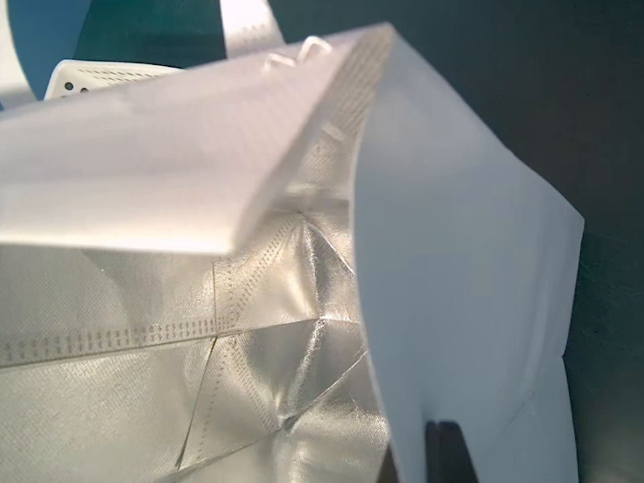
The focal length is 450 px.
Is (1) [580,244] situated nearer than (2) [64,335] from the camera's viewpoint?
No

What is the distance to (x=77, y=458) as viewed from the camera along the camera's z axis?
0.244 meters

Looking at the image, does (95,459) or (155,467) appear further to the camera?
(155,467)

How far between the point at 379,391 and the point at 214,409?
0.826ft

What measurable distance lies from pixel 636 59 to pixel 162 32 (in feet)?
1.765

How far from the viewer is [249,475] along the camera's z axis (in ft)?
1.055

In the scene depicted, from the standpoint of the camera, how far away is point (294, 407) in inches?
13.61

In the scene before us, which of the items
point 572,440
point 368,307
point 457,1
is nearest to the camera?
point 368,307

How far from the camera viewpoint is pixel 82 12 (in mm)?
740

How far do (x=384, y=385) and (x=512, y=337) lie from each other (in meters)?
0.099

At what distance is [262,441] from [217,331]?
8.4 centimetres

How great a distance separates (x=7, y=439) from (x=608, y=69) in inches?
15.01

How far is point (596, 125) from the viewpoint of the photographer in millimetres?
278

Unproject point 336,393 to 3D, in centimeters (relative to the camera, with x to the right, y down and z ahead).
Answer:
(1.4, 10.2, 34.0)

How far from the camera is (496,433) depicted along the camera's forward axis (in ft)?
0.482

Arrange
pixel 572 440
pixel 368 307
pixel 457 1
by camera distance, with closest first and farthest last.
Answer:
pixel 368 307 → pixel 572 440 → pixel 457 1

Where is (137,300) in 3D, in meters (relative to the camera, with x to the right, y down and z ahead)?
(-0.093, 0.027, 0.262)

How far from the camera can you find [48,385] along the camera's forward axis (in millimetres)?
231

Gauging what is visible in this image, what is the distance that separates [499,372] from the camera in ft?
0.482

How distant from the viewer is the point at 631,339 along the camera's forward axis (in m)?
0.255

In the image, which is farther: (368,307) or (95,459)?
(95,459)

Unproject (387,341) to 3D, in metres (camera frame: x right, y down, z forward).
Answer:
(0.013, 0.017, 0.084)

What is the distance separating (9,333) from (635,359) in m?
0.321
